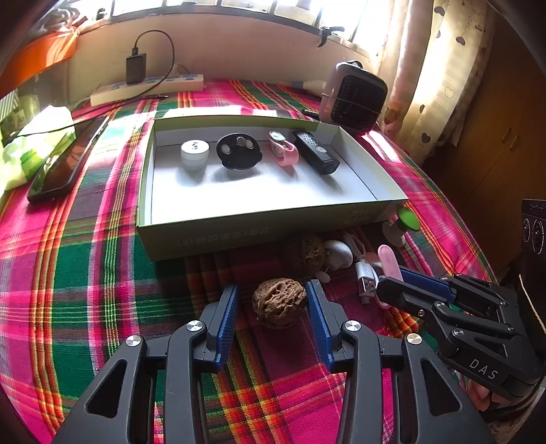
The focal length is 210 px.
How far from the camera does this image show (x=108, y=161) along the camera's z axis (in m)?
0.169

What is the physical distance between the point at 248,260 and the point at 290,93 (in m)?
0.499

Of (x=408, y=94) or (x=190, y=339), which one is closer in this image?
(x=190, y=339)

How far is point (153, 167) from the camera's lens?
17.0cm

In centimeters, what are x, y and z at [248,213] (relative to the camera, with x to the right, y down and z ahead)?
(-1.4, -1.1, 12.0)

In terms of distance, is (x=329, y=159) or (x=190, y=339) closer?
(x=190, y=339)

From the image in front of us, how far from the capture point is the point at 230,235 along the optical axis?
5.13 inches

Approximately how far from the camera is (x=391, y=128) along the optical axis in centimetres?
46.2

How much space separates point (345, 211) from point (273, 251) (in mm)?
64

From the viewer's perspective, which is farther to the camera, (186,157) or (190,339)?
(186,157)

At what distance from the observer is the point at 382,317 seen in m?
0.139

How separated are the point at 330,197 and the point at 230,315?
0.161 m

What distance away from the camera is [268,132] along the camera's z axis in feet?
0.769

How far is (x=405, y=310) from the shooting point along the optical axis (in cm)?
10.9

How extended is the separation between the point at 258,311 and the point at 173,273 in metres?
0.061

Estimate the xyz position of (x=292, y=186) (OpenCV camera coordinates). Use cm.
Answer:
(2.0, -4.5, 20.3)

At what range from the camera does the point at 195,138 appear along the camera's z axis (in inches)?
8.11
